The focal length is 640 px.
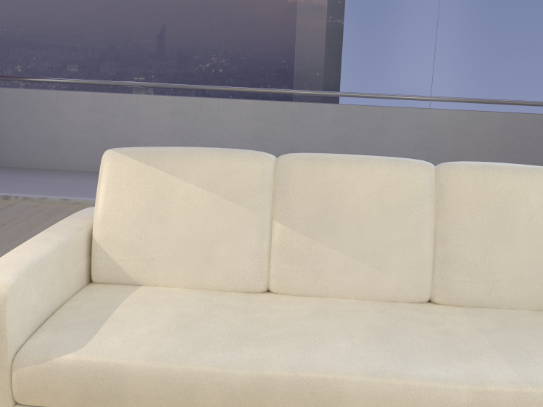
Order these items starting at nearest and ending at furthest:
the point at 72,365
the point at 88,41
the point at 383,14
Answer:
the point at 72,365
the point at 383,14
the point at 88,41

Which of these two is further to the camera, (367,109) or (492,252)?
(367,109)

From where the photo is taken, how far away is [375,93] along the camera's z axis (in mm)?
4643

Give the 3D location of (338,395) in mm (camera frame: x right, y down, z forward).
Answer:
(182, 515, 1723)

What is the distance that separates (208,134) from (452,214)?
397 cm

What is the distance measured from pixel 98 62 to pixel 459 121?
615 cm

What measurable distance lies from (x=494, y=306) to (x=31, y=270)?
1.51m

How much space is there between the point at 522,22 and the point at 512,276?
2.88 m

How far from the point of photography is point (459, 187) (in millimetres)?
2237

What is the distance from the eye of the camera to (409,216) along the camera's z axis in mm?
2225

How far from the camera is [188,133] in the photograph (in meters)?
5.96

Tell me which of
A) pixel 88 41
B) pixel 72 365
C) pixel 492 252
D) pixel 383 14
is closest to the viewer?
pixel 72 365

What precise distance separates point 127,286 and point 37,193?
3.18 meters

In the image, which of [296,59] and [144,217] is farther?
[296,59]

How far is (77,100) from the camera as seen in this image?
598 centimetres

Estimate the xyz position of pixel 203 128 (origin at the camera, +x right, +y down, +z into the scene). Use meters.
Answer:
(-0.62, -0.69, 5.94)

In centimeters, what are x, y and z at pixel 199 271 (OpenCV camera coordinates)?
(-25, 24, 227)

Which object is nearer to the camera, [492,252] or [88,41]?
[492,252]

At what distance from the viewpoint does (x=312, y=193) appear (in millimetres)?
2261

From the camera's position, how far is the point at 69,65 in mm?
9019

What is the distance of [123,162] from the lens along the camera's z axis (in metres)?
2.34

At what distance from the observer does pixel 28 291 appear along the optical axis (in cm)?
189

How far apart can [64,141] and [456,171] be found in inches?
183
